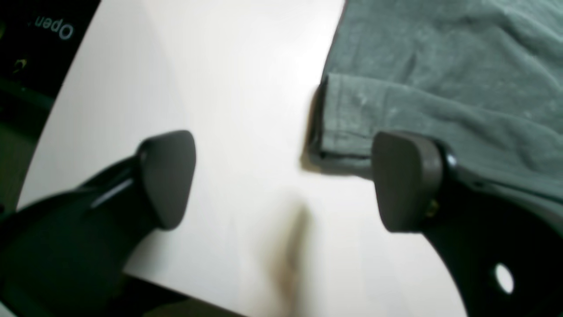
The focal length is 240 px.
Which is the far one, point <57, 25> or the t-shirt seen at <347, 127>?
Point <57, 25>, by depth.

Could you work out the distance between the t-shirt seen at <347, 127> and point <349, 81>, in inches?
approx 1.3 inches

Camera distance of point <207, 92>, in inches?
Its depth is about 7.0 inches.

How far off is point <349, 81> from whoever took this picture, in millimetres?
Roughly 160 millimetres.

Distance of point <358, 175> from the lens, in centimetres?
Estimated at 17.4 centimetres.

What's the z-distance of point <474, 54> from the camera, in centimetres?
Roughly 17.6 centimetres from the viewpoint.

